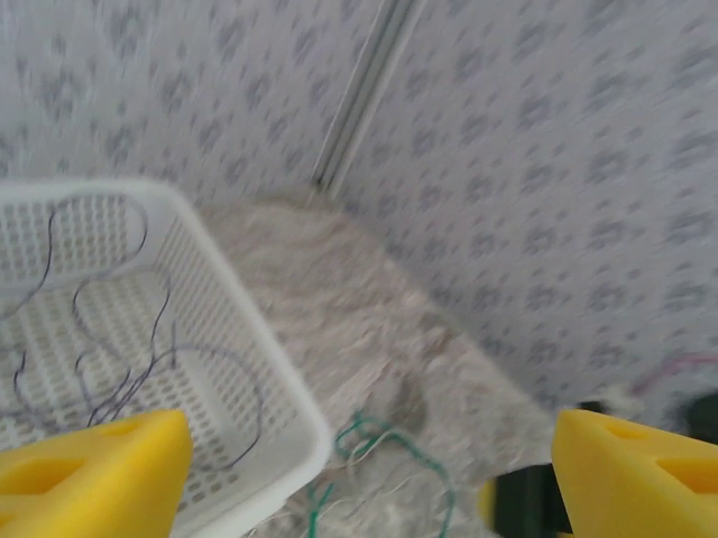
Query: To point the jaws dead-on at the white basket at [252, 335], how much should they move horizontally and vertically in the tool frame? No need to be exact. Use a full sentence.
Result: The in-plane displacement from the gripper axis to the white basket at [252, 335] amounts to 104 millimeters left and 151 millimeters down.
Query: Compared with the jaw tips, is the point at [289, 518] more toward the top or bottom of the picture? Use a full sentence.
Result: The point at [289, 518] is nearer the bottom of the picture than the jaw tips.
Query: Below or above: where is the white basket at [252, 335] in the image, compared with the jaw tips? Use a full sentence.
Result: The white basket at [252, 335] appears above the jaw tips in the image.
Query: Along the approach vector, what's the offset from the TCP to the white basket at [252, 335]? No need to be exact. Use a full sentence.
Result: Along the gripper's pointing direction, the white basket at [252, 335] lies ahead of the fingertips by 260 millimeters.
